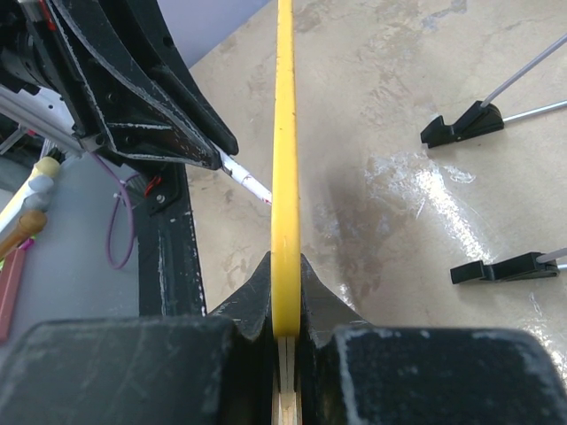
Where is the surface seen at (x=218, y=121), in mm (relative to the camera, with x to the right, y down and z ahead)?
(-46, -61, 220)

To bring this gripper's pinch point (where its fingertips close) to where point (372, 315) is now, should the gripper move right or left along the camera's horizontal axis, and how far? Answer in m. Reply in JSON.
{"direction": "right", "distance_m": 0.078}

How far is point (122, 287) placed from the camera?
533mm

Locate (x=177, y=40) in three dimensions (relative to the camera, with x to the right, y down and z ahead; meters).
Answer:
(-0.240, -0.378, 0.734)

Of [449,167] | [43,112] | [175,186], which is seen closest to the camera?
[449,167]

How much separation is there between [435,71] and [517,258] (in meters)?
0.255

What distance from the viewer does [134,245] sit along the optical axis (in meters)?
0.564

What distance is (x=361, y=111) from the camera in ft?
1.446

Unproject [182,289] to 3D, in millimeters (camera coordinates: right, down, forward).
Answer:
(-145, 96, 469)

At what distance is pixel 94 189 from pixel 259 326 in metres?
0.766

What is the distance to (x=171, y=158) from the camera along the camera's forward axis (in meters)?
0.230

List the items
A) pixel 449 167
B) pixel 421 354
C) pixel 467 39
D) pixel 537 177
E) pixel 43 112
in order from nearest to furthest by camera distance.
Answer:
pixel 421 354, pixel 537 177, pixel 449 167, pixel 467 39, pixel 43 112

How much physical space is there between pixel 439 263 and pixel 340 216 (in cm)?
11.8

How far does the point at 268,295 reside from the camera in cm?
9.9

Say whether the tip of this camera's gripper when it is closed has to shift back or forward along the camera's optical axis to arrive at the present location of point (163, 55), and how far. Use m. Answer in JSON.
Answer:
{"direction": "forward", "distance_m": 0.063}

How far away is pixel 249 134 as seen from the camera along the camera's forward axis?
0.540m

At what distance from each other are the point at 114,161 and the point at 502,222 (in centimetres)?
52.2

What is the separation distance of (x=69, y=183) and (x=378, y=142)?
73.0cm

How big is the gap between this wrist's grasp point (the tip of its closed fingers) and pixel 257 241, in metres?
0.293

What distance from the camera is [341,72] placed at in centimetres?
49.1

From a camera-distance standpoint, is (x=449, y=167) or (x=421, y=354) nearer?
(x=421, y=354)

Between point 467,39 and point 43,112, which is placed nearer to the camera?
point 467,39

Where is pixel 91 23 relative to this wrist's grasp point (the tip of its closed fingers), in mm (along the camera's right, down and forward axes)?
(-106, -123, 37)

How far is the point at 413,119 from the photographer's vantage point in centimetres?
39.5

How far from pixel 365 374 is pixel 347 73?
50.5cm

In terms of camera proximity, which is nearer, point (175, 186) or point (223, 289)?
point (223, 289)

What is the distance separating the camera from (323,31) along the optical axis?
0.554m
